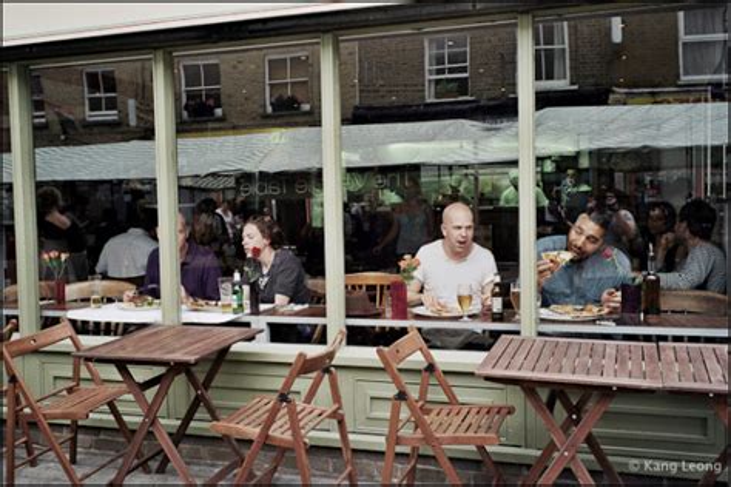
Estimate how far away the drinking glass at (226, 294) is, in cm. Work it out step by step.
Endpoints: (225, 277), (225, 311)
True size ≈ 24.5 cm
Size in pixels = 311 − 277 = 34 px
Focal length ≈ 670 px
Depth = focal length × true size ÷ size in pixels = 670 × 24.5 ÷ 34 = 482.8 cm
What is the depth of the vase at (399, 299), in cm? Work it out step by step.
Endpoints: (397, 280), (399, 319)
True size ≈ 27.1 cm
Size in pixels = √((399 − 397)² + (319 − 280)²) = 39 px
Depth = focal length × true size ÷ size in pixels = 670 × 27.1 ÷ 39 = 465.6 cm
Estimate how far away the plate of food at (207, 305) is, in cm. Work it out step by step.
Endpoints: (185, 304), (223, 306)
True size ≈ 27.0 cm
Size in pixels = √((223 − 185)² + (306 − 304)²) = 38 px
Depth = focal length × true size ÷ size in pixels = 670 × 27.0 ÷ 38 = 476.1 cm
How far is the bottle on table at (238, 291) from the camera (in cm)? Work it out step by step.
Endpoints: (236, 269), (237, 313)
True size ≈ 31.2 cm
Size in pixels = √((237 − 236)² + (313 − 269)²) = 44 px
Depth = focal length × true size ÷ size in pixels = 670 × 31.2 ÷ 44 = 475.1 cm
